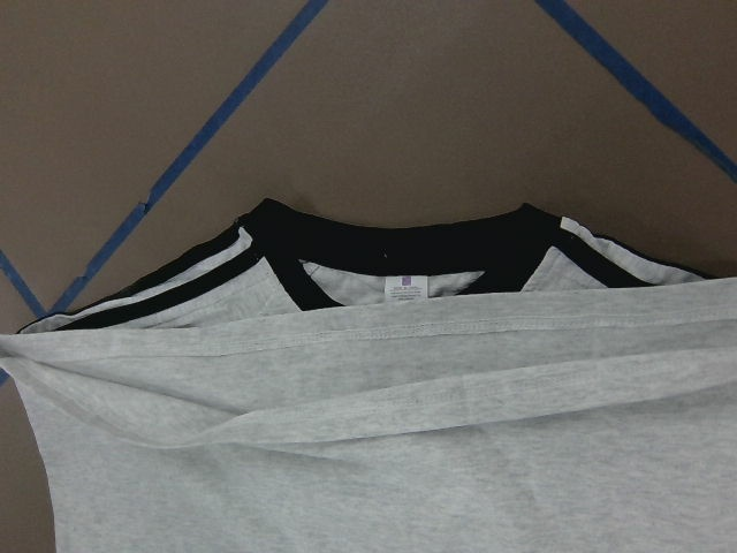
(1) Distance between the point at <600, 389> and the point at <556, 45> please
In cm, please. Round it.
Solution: 18
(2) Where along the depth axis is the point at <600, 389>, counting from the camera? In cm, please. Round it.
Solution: 28
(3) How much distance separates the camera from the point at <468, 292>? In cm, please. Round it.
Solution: 30
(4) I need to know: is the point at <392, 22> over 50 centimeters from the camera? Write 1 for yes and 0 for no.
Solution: 0
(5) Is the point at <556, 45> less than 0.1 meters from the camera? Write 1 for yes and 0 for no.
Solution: 0
